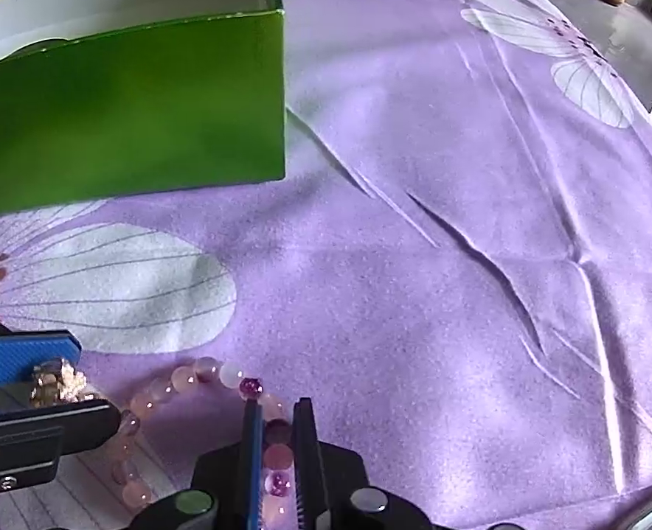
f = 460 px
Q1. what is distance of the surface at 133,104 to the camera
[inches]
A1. around 5.3 in

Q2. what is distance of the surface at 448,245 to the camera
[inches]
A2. around 6.6 in

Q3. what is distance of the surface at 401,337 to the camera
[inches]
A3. around 5.7 in

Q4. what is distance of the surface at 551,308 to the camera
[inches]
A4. around 6.1 in

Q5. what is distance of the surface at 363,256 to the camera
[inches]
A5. around 6.4 in

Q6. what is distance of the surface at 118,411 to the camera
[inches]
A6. around 4.4 in

